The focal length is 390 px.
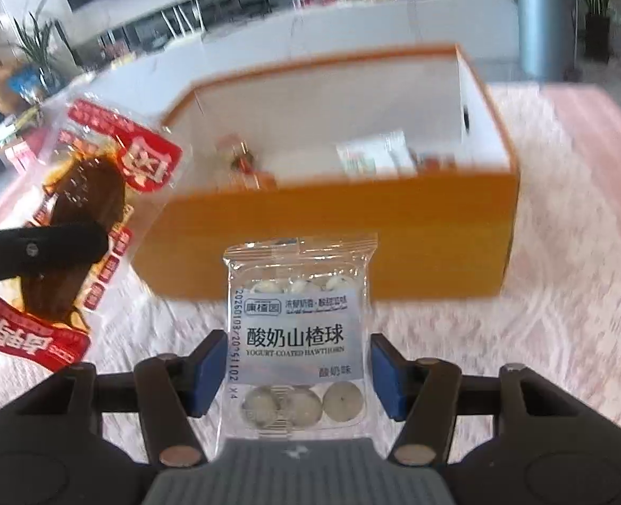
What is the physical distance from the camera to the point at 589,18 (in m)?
1.23

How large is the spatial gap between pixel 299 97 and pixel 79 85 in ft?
6.21

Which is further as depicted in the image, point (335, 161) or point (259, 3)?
point (259, 3)

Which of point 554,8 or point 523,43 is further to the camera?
point 523,43

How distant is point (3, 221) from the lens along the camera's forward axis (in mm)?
574

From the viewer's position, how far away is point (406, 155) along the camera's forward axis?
0.33 metres

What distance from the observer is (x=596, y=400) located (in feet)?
0.64

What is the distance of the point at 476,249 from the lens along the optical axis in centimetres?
23.6

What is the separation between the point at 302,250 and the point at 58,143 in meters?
0.12

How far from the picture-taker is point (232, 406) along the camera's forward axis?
0.13m

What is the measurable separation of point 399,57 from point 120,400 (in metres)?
0.37

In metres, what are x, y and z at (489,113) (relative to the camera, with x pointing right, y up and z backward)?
(0.127, 0.097, -0.249)

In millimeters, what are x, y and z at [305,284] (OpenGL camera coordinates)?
(-2, -12, -148)

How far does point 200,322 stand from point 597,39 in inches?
78.43

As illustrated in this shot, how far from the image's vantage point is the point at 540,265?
0.28 meters

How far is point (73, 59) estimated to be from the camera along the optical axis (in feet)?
5.84

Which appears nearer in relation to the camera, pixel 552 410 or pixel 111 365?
pixel 552 410
